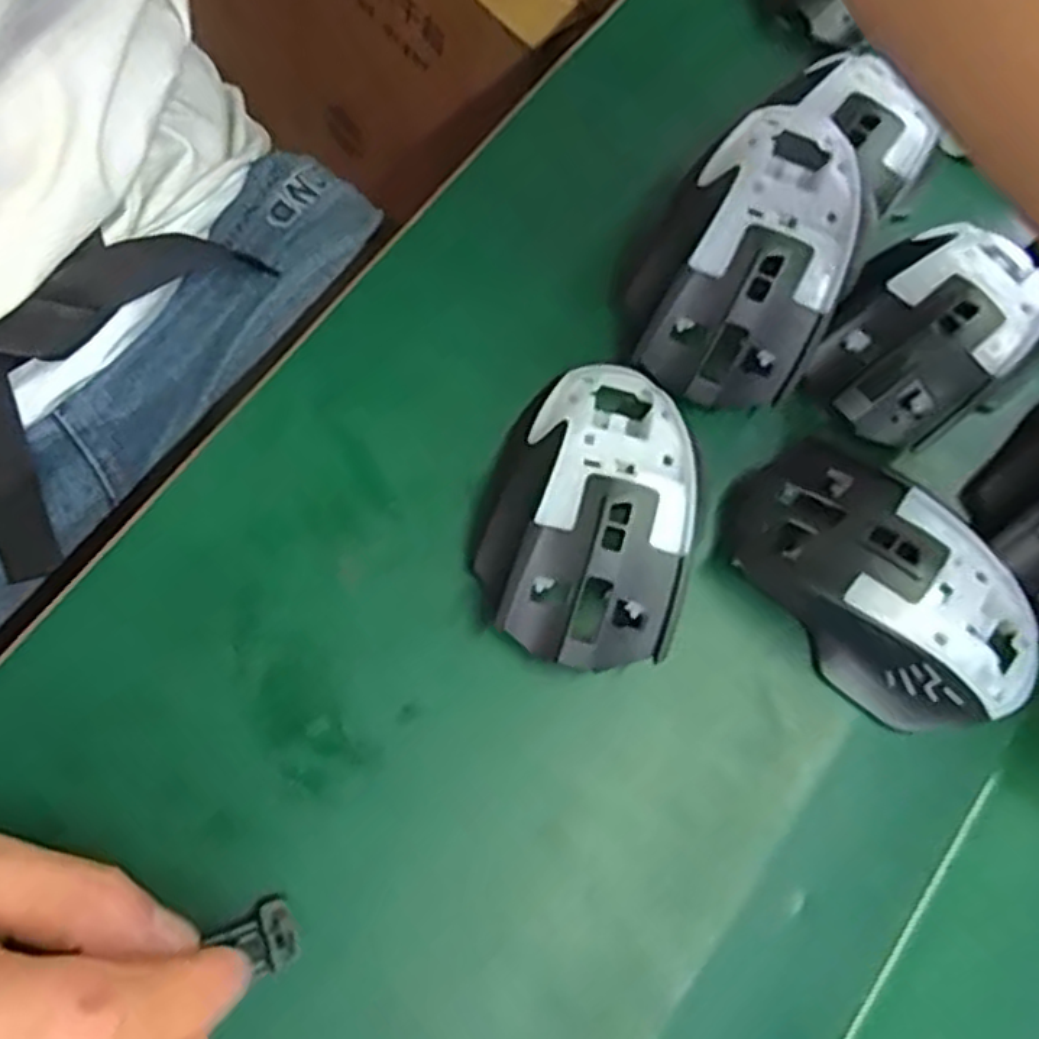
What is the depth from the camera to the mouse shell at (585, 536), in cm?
31.8
